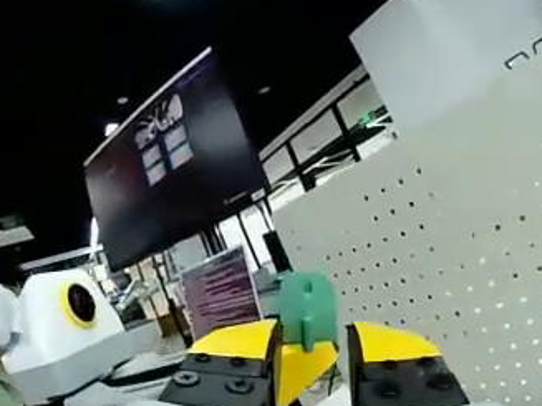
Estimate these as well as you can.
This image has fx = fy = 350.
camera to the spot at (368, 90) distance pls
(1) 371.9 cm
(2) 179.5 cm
1
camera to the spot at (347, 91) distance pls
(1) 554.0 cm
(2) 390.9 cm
2
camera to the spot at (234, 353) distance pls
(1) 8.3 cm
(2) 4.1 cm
1
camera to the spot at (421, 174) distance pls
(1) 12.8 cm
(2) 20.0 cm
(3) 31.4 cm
3
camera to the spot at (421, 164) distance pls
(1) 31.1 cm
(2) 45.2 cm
1
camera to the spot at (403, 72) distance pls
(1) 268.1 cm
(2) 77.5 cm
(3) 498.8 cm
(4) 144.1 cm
1
